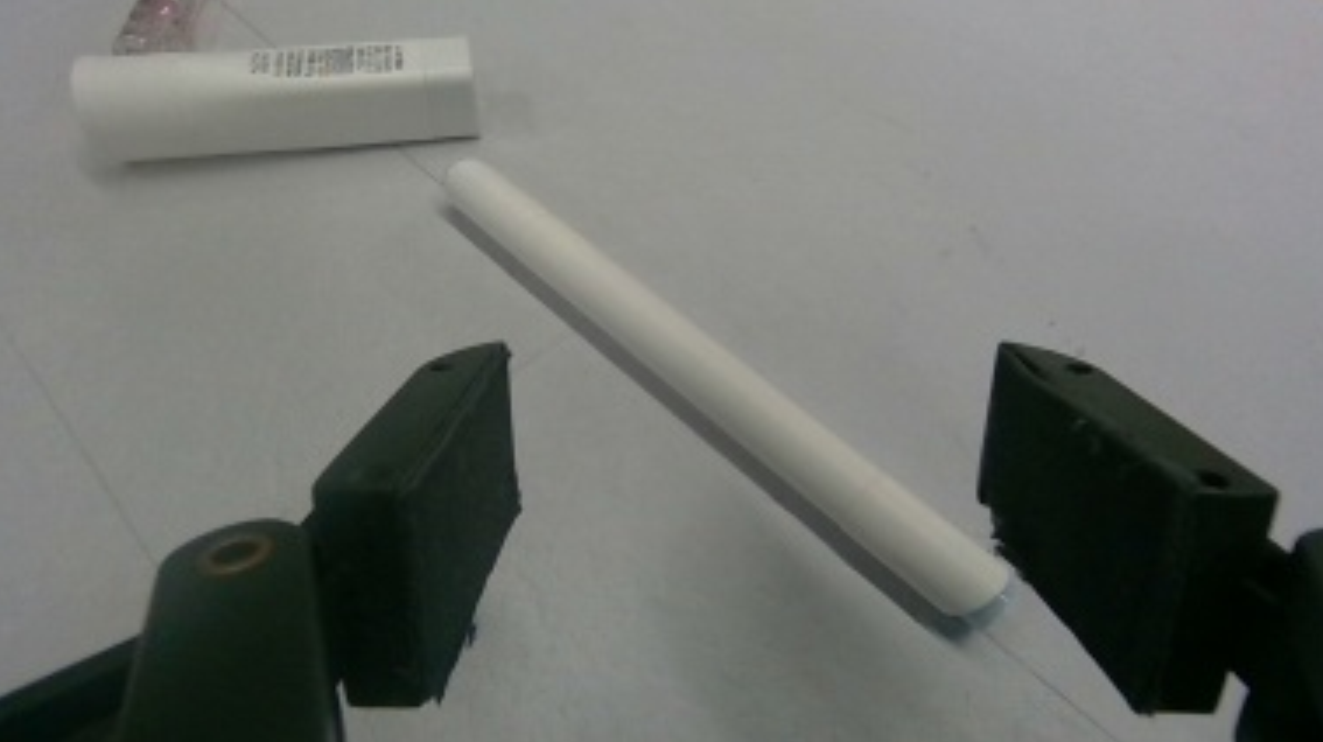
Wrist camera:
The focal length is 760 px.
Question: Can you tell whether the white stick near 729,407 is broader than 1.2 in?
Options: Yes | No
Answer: No

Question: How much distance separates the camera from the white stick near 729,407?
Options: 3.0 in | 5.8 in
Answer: 5.8 in

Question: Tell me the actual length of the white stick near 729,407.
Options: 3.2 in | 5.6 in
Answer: 5.6 in

